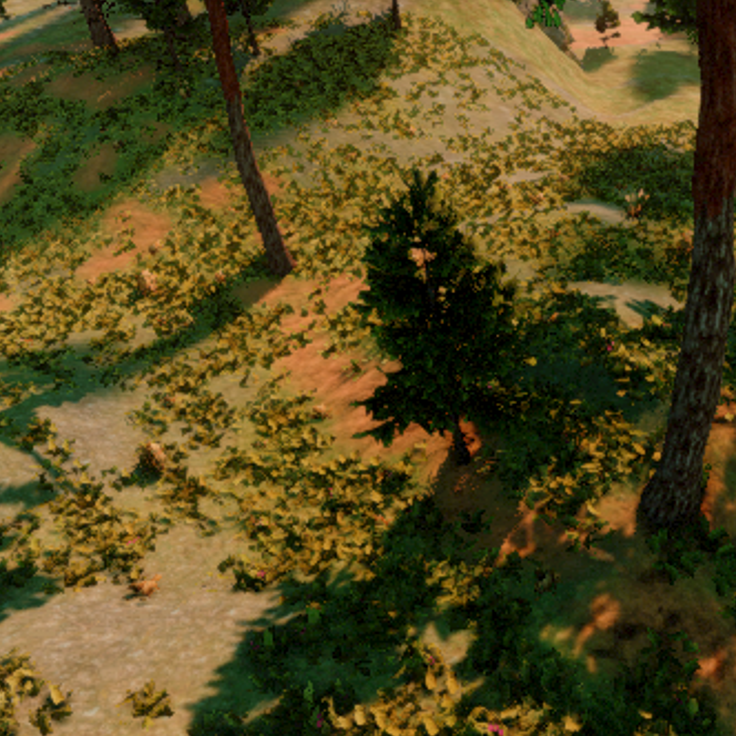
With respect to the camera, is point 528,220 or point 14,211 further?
point 14,211

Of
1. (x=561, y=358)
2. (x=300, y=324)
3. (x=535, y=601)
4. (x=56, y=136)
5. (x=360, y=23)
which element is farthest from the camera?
(x=360, y=23)

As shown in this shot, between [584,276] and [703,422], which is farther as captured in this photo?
[584,276]

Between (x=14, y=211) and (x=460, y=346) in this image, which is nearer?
(x=460, y=346)

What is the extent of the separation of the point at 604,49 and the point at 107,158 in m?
37.1

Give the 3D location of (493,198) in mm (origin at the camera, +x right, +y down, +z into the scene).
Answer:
(4265, -5766, 23075)

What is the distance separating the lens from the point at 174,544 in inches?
572

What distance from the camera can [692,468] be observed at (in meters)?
10.4

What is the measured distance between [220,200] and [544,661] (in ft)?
66.9

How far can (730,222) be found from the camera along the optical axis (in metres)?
7.38

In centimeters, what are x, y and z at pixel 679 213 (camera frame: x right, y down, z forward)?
(918, -452, 1954)

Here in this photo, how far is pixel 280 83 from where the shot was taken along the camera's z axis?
29.5 m

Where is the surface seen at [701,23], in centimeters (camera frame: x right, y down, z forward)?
(319, -328, 605)

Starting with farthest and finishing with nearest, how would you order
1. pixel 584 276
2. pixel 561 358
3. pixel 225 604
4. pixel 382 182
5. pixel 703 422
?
pixel 382 182
pixel 584 276
pixel 561 358
pixel 225 604
pixel 703 422

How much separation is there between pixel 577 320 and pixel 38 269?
18426 millimetres

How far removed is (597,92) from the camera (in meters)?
41.9

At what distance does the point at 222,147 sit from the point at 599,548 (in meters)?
21.5

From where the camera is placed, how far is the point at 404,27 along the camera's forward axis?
34.6 metres

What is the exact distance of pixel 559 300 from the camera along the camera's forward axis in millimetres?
15575

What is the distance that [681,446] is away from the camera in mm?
10103

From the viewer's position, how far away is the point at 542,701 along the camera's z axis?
9.78 metres

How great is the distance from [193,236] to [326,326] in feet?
24.7

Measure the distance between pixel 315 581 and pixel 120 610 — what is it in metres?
3.06
